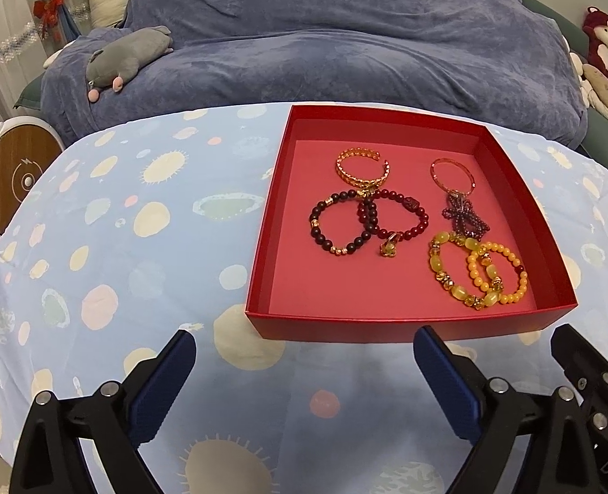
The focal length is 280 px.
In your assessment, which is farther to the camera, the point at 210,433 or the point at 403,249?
the point at 403,249

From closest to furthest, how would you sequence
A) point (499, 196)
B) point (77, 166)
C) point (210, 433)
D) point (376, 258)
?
point (210, 433)
point (376, 258)
point (499, 196)
point (77, 166)

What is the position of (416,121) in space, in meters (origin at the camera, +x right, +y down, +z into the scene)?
(0.130, -0.146, 0.277)

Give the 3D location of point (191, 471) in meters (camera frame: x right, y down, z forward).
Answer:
(-0.075, 0.150, 0.127)

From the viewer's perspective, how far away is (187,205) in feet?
0.871

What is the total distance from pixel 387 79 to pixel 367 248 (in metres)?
0.689

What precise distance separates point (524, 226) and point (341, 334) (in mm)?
208

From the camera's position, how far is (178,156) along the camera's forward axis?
0.321 meters

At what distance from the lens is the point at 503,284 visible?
0.636 feet

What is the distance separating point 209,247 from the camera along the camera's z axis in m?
0.233

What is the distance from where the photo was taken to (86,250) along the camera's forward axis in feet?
0.781

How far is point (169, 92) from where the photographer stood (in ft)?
2.323

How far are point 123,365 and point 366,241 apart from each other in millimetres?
226

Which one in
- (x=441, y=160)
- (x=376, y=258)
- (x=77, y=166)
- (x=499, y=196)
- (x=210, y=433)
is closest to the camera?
(x=210, y=433)

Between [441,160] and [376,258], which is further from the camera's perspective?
[441,160]

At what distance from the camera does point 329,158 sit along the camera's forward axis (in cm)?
29.3

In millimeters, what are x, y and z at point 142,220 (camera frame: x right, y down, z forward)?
(-173, -29, 258)

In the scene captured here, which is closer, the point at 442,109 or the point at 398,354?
the point at 398,354

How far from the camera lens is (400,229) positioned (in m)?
0.234

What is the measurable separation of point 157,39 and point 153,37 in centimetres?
2.2

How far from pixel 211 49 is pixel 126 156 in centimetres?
80.0

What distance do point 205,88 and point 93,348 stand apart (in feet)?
2.598

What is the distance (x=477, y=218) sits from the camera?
0.741ft
